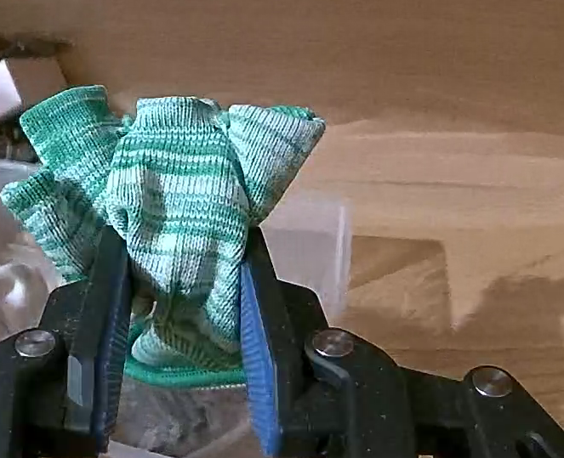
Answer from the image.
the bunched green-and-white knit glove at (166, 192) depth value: 11.1 centimetres
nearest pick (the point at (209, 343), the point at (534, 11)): The point at (209, 343)
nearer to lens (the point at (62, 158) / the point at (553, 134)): The point at (62, 158)
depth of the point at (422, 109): 36.6 centimetres
